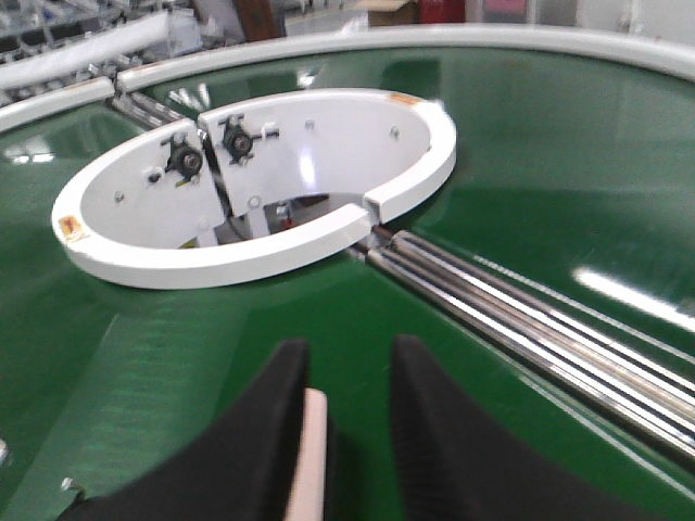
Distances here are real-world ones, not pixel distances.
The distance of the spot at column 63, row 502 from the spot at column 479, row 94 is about 98.7 centimetres.
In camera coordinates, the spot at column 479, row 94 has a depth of 111.0 centimetres.
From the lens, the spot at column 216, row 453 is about 7.6 centimetres away.
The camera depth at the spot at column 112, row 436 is 47.5 centimetres.
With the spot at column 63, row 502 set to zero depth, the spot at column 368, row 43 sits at 112.8 centimetres.
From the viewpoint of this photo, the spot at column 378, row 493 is 39.9 centimetres away.
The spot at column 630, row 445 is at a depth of 40.5 centimetres.
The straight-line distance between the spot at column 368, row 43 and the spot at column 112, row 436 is 134.1 centimetres.
